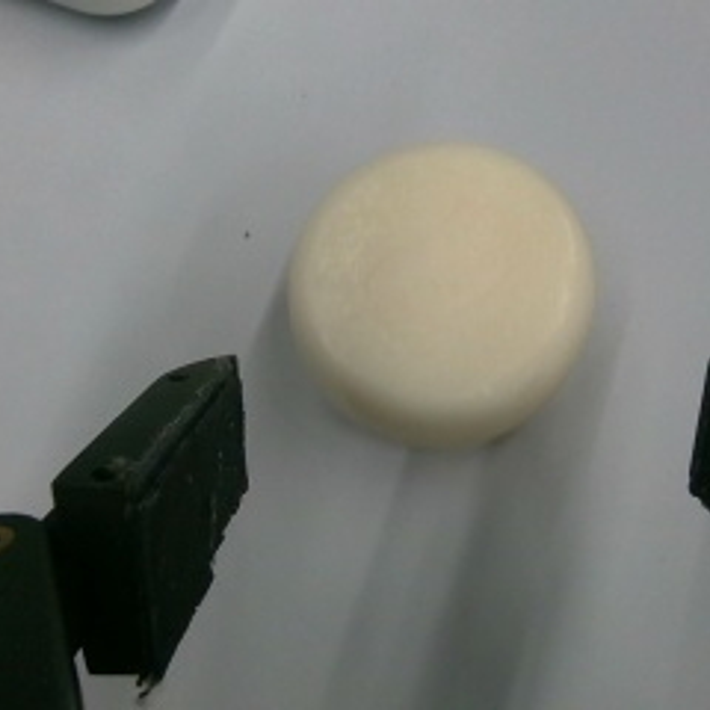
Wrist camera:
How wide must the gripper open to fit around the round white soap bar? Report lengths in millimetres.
62

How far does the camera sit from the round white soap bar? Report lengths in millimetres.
131

